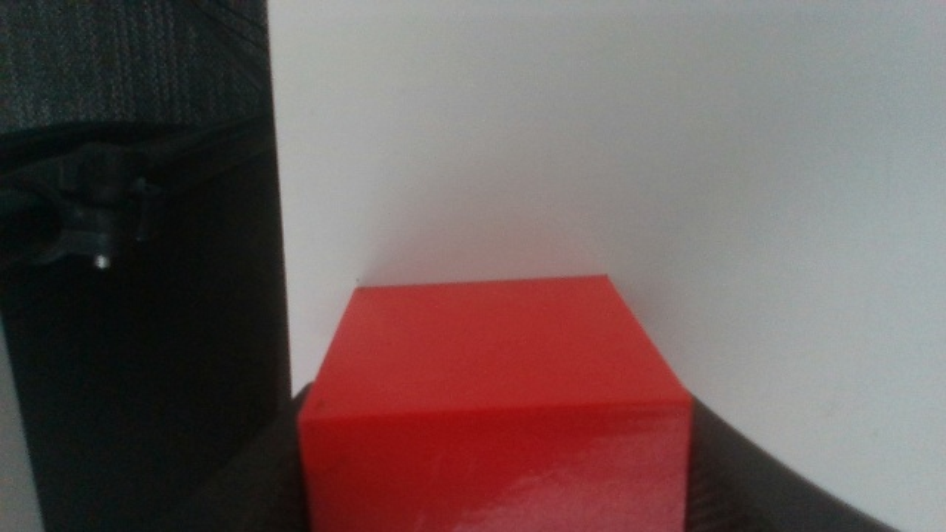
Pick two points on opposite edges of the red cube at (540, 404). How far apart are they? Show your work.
Physical size ≈ 5.4 cm
Opposite edges: (305, 404), (691, 404)
Size in the image = 691 - 305 = 386 px
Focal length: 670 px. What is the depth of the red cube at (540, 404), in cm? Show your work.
Depth = focal length · physical size / size in the image = 670 · 5.4 / 386 = 9.4 cm
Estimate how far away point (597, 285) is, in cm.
14.1
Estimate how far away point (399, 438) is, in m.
0.092
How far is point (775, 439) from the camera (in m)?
0.153
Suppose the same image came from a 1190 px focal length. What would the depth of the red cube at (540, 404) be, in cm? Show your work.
Depth = focal length · physical size / size in the image = 1190 · 5.4 / 386 = 16.6 cm
